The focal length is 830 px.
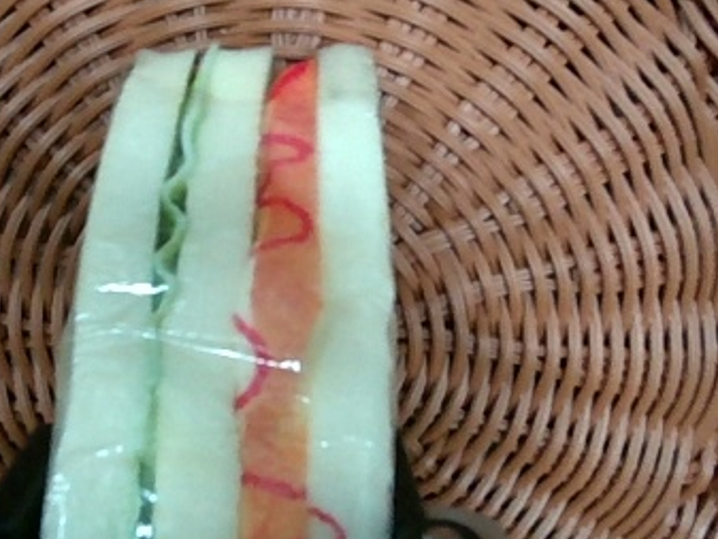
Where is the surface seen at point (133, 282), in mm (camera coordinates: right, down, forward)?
(-35, 2, 125)

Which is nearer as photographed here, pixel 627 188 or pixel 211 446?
pixel 211 446

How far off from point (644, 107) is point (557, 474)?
0.087 meters

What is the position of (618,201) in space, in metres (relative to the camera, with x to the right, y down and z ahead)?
(0.056, -0.015, 0.185)

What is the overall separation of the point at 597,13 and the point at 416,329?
0.257 ft

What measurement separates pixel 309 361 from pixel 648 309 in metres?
0.101

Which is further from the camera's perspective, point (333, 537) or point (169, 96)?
point (169, 96)

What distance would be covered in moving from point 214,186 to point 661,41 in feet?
0.350

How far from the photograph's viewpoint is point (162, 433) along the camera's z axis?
11.9 cm

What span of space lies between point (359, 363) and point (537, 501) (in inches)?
3.95

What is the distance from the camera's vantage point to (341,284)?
0.415 feet

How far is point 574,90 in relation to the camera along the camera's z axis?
0.178m

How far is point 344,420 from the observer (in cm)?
12.2

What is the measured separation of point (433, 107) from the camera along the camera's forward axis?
177 millimetres

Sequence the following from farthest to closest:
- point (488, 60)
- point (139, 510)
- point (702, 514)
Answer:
point (702, 514), point (488, 60), point (139, 510)

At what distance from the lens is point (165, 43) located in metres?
0.170

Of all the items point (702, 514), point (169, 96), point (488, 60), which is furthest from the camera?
point (702, 514)

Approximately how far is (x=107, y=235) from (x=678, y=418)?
0.463 ft

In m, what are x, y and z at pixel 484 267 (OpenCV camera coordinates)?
(0.027, -0.001, 0.187)

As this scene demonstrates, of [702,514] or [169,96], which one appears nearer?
[169,96]

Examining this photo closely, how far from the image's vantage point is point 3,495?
0.129m

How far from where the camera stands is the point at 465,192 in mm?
183

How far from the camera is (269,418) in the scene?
0.395 ft
